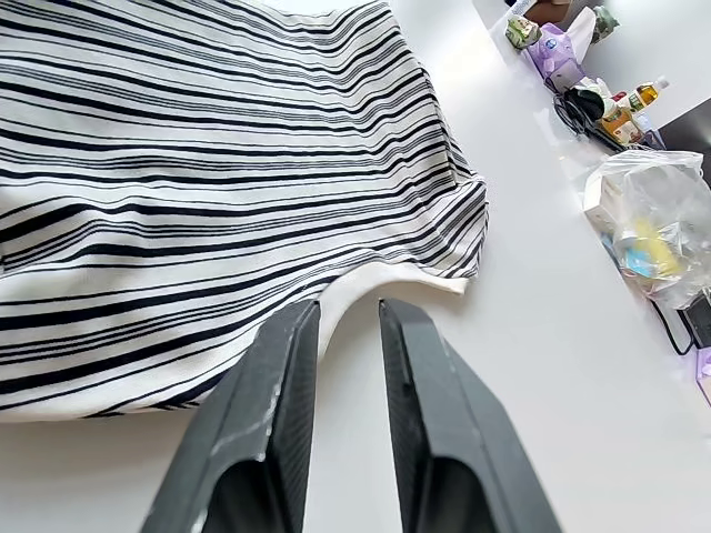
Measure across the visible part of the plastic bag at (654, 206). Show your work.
Actual size ~ 21.8 cm
Edges: (654, 151), (654, 299)
Apparent size = 299 - 151 = 148 px
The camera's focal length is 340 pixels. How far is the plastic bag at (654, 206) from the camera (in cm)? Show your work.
Depth = focal length * actual size / apparent size = 340 * 21.8 / 148 = 50.1 cm
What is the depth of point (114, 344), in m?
0.126
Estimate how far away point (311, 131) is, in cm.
24.5
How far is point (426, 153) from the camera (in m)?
0.284
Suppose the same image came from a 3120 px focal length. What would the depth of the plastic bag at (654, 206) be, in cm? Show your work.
Depth = focal length * actual size / apparent size = 3120 * 21.8 / 148 = 459.6 cm
